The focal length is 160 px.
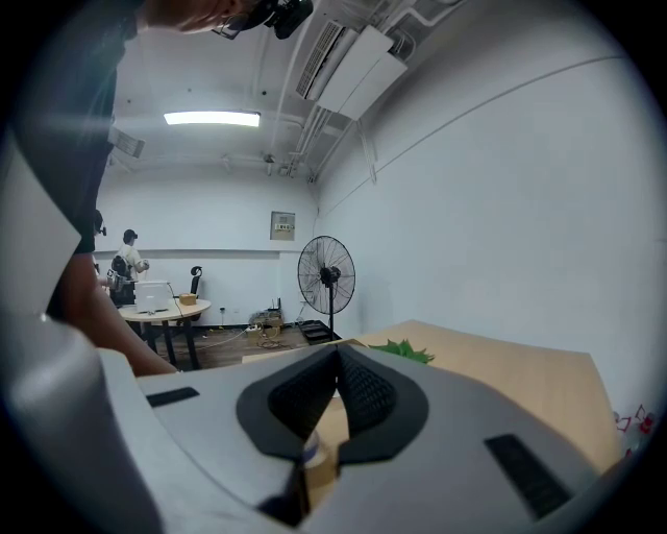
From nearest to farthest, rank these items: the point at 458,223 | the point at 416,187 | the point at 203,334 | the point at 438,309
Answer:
the point at 458,223
the point at 438,309
the point at 416,187
the point at 203,334

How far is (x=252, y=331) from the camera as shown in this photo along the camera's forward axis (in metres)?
2.218

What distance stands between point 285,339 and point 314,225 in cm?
219.3

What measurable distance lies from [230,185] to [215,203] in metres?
0.453

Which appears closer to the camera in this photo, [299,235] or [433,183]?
[433,183]

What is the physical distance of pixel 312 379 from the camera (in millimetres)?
82

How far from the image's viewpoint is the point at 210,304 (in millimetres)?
1365

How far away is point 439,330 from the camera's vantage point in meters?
0.772

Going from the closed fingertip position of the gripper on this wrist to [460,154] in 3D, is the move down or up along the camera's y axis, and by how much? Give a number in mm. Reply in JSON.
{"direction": "up", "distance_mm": 782}

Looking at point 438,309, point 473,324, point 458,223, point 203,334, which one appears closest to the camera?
point 473,324

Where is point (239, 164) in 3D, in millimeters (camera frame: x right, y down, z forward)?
(-1800, -1910, 2336)

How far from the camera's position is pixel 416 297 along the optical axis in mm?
1107

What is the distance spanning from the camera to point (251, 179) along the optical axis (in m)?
2.561

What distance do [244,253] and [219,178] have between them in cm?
151.6

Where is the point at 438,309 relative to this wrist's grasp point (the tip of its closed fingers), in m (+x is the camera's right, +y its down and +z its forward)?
(0.699, 0.233, 0.830)

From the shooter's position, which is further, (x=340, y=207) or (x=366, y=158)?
(x=340, y=207)

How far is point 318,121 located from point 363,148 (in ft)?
2.534

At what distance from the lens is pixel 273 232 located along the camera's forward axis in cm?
280.3

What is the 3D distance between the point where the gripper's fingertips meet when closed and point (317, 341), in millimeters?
2379

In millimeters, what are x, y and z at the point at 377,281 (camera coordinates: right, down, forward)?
(412, 139, 1519)

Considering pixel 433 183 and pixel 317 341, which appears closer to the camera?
pixel 433 183

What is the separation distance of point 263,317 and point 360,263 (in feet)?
6.162

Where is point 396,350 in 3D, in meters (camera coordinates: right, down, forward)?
(0.154, 0.214, 0.358)

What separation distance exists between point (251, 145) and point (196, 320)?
10.059ft

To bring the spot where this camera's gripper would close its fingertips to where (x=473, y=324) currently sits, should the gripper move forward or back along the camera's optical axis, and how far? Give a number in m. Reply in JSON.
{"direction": "forward", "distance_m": 0.600}

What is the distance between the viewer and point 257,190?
263.0 cm

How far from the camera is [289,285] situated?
2928 millimetres
